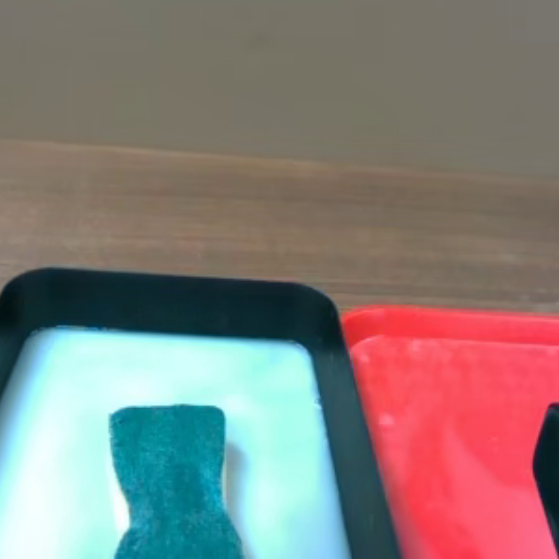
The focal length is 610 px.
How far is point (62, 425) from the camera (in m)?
0.304
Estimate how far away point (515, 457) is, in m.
0.312
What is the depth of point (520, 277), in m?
0.469
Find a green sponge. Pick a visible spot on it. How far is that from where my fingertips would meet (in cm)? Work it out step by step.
Where the fingertips would meet: pixel (229, 438), depth ~ 9.5 cm
Green sponge: pixel (165, 438), depth ~ 27.0 cm
Ahead = object depth - fingertip depth = 27.0 - 9.5 = 17.5 cm
Right of the fingertips ~ -3.0 cm
Down from the fingertips ~ 6.2 cm
Straight-line distance = sqrt(ahead**2 + right**2 + down**2) = sqrt(17.5**2 + (-3.0)**2 + 6.2**2) = 18.8 cm
